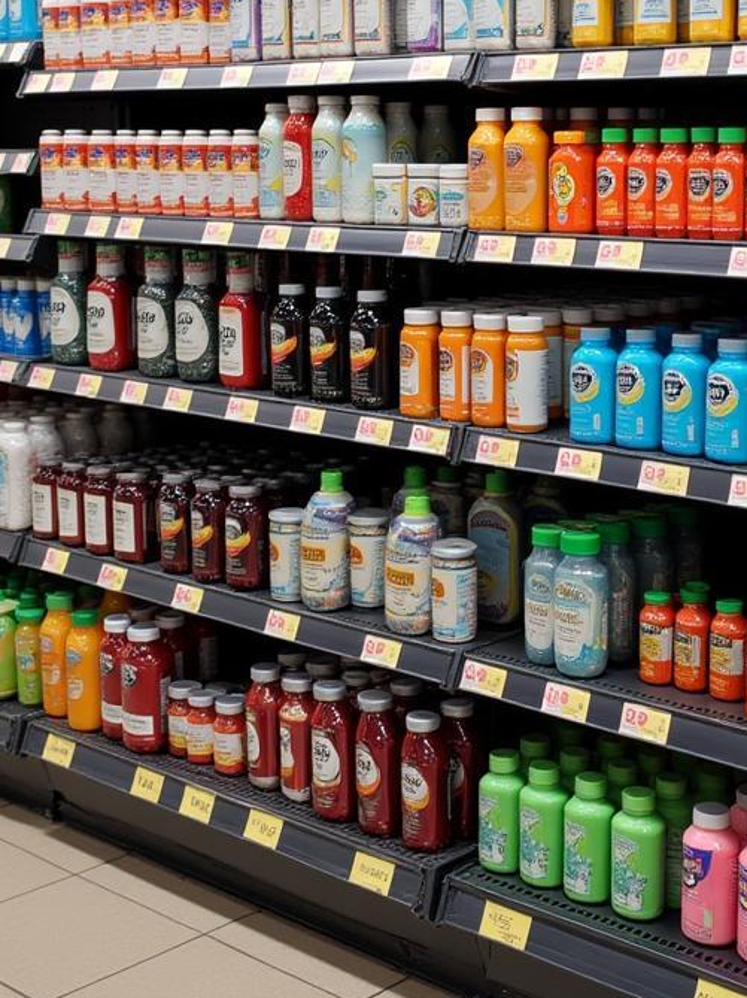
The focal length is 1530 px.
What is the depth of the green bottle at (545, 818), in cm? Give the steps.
Edges: (545, 763), (538, 889)
Real size ≈ 24.5 cm
Size in pixels = sqrt((545 - 538)^2 + (889 - 763)^2) = 126 px
Depth = focal length * real size / size in pixels = 1530 * 24.5 / 126 = 297.5 cm
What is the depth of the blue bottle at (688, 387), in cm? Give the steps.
Edges: (688, 332), (681, 457)
Real size ≈ 23.0 cm
Size in pixels = sqrt((688 - 681)^2 + (457 - 332)^2) = 125 px
Depth = focal length * real size / size in pixels = 1530 * 23.0 / 125 = 281.5 cm
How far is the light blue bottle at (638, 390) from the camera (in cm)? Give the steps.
Edges: (640, 328), (636, 451)
Real size ≈ 23.1 cm
Size in pixels = sqrt((640 - 636)^2 + (451 - 328)^2) = 123 px
Depth = focal length * real size / size in pixels = 1530 * 23.1 / 123 = 287.3 cm
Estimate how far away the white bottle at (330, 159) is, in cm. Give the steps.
Edges: (329, 95), (325, 223)
Real size ≈ 28.0 cm
Size in pixels = sqrt((329 - 325)^2 + (223 - 95)^2) = 128 px
Depth = focal length * real size / size in pixels = 1530 * 28.0 / 128 = 334.7 cm
